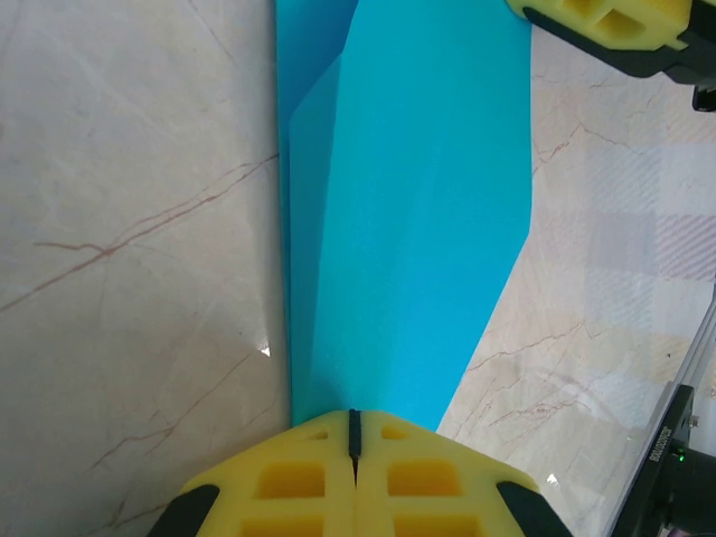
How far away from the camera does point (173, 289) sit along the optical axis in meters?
0.066

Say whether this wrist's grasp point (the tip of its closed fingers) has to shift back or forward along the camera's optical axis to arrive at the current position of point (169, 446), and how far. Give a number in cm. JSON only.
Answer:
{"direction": "back", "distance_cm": 2.5}

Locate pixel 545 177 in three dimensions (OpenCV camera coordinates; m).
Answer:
(0.067, -0.032, 0.150)

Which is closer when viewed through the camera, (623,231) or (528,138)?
(528,138)

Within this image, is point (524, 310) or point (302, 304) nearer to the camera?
point (302, 304)

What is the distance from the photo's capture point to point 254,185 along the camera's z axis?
73mm

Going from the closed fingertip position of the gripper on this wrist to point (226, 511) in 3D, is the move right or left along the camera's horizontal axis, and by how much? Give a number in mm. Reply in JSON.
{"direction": "left", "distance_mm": 17}

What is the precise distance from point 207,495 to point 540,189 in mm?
135

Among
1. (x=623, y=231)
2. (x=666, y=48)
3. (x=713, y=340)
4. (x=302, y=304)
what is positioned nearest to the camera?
(x=302, y=304)

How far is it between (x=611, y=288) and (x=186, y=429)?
0.218 meters

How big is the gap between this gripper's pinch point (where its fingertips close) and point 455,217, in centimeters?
5.9

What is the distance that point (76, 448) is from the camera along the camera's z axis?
5.9 cm

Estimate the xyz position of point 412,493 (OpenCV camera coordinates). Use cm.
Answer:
(1.0, 3.7, 7.2)

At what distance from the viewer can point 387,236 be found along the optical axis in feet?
0.315

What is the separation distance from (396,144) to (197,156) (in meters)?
0.045

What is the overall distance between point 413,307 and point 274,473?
0.051 metres

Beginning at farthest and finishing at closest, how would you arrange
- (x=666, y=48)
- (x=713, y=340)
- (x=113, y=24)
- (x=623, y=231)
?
1. (x=713, y=340)
2. (x=623, y=231)
3. (x=666, y=48)
4. (x=113, y=24)

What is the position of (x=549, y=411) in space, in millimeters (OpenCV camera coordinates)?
(82, 58, 181)

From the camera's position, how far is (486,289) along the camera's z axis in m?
0.130

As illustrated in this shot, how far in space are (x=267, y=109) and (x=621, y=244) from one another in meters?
0.215

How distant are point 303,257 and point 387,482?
4.0 cm

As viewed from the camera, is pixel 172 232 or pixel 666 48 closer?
pixel 172 232

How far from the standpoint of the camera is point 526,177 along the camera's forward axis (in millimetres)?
139

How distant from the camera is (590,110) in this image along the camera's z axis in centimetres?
17.2

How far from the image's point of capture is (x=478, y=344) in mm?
132

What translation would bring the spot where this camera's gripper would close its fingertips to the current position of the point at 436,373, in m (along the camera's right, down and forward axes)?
(0.022, -0.008, 0.023)

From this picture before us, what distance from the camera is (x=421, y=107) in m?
0.099
